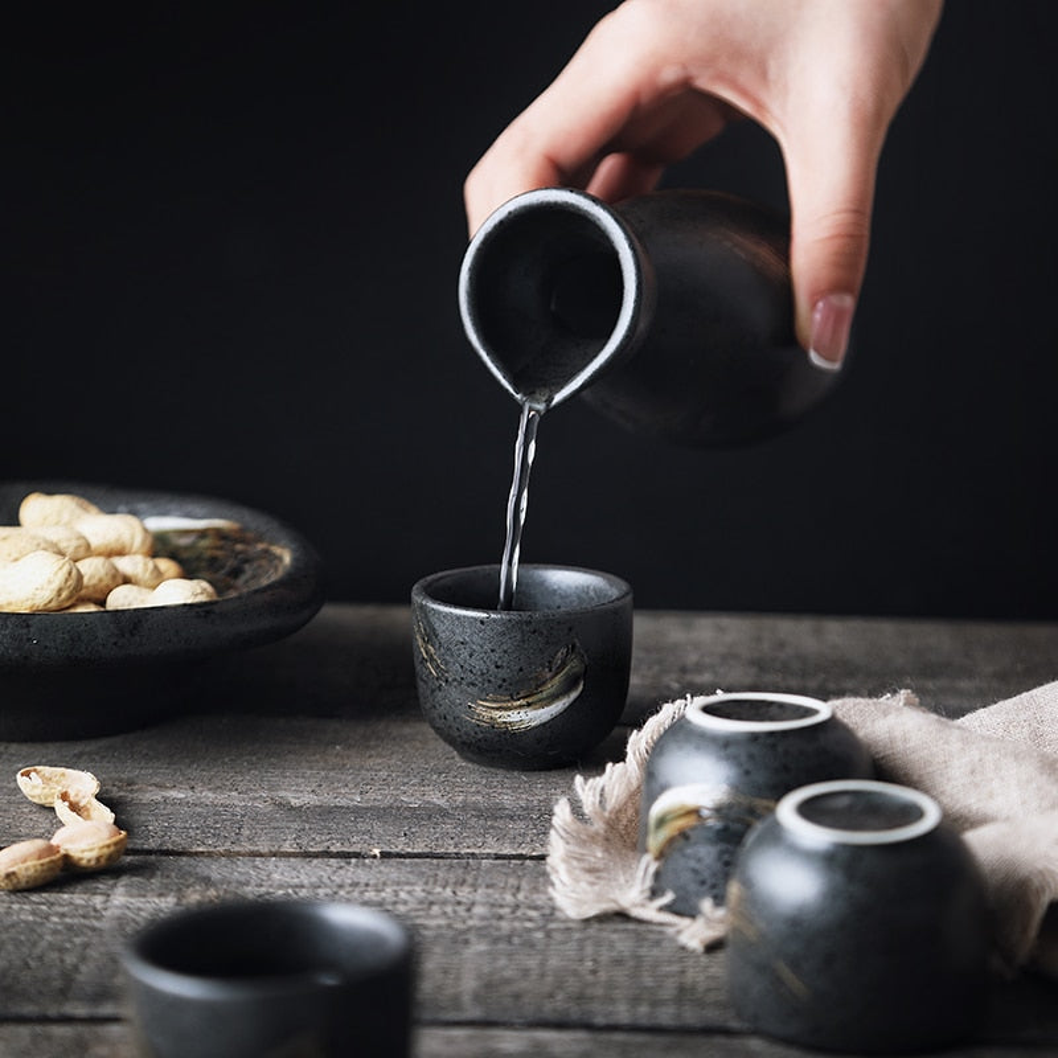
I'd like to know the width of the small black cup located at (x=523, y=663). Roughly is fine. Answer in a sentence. A grasp on the small black cup located at (x=523, y=663) requires a jaw opening of about 5 centimeters.
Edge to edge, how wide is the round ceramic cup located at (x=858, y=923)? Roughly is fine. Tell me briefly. The round ceramic cup located at (x=858, y=923) measures 5 centimeters across.
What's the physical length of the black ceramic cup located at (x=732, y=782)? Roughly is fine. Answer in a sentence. Taking its longest dimension, the black ceramic cup located at (x=732, y=782) measures about 5 centimeters.
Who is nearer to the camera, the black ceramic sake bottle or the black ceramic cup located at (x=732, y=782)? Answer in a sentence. Depth-wise, of the black ceramic sake bottle and the black ceramic cup located at (x=732, y=782), the nearer is the black ceramic cup.
